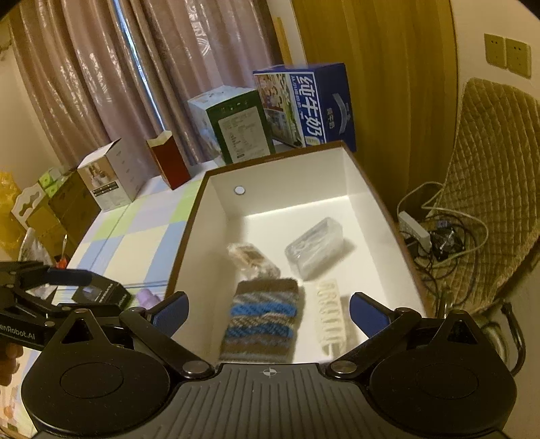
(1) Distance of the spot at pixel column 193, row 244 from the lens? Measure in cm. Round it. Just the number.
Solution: 32
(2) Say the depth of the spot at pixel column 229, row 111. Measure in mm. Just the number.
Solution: 482
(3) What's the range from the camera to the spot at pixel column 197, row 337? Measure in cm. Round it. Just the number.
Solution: 27
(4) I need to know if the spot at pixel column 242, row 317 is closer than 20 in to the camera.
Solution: Yes.
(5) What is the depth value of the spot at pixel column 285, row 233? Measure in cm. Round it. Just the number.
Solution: 43
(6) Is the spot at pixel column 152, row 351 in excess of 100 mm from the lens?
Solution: No.
